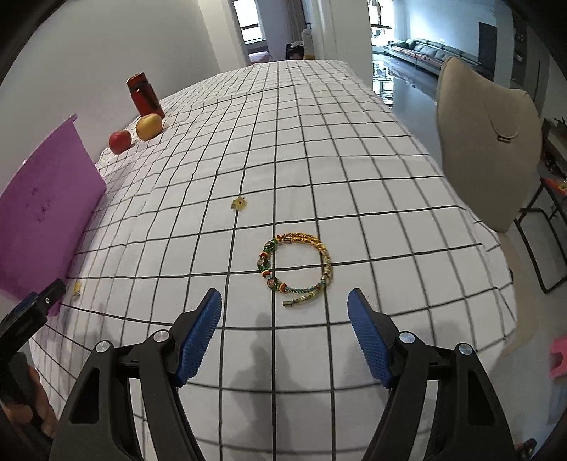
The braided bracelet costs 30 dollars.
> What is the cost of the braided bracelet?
The braided bracelet costs 30 dollars.
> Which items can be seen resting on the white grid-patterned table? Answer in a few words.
Braided cord, small yellowish pieces, rounded red and orange objects, dark red bottle-like object, purple object
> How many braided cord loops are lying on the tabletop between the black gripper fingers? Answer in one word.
One
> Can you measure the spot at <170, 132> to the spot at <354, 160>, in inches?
16.5 inches
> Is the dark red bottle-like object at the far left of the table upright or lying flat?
It is standing upright, leaning slightly in the view.
